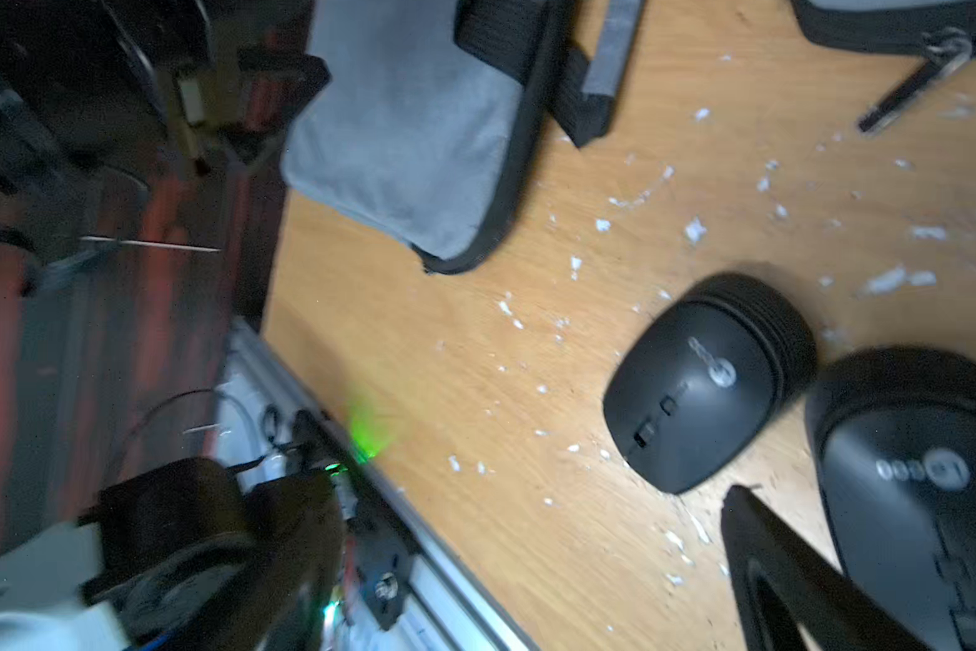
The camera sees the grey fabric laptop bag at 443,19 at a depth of 26.6 cm.
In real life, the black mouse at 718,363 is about 9.1 cm long.
